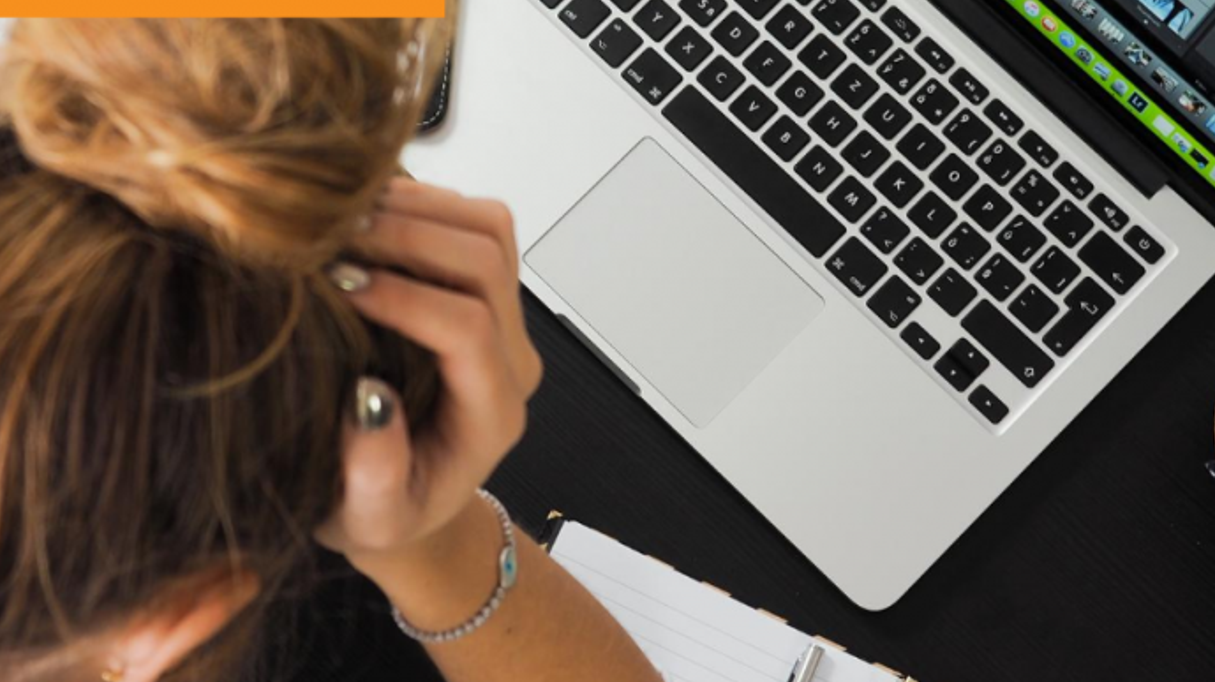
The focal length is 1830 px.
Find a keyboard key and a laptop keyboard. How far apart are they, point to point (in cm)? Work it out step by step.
Keyboard key: pixel (755, 171), depth ~ 77.1 cm
Laptop keyboard: pixel (849, 126), depth ~ 77.0 cm
Offset in the image plane ~ 4.4 cm
Depth offset = 77.1 - 77.0 = 0.1 cm
Straight-line distance = sqrt(offset in the image plane**2 + depth offset**2) = sqrt(4.4**2 + 0.1**2) = 4.4 cm
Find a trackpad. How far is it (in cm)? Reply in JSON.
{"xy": [674, 281], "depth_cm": 77.0}
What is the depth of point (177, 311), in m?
0.479
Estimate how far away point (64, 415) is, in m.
0.478
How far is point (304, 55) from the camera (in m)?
0.486
